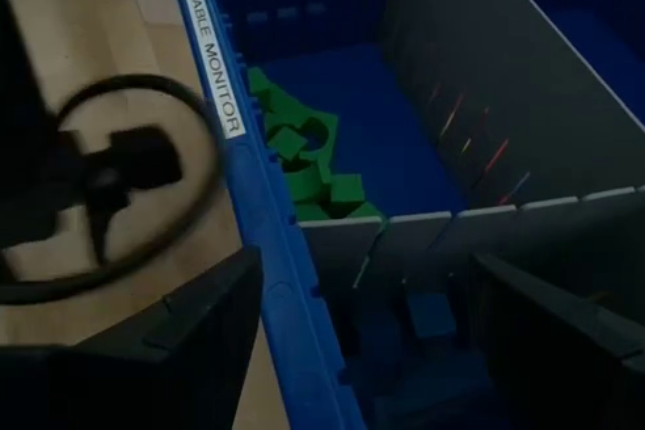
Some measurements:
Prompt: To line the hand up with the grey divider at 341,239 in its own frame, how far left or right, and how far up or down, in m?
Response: Left: 0.003 m, then down: 0.033 m.

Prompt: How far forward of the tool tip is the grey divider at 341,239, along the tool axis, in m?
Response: Approximately 0.082 m.

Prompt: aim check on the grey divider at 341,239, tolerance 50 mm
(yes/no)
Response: Yes.

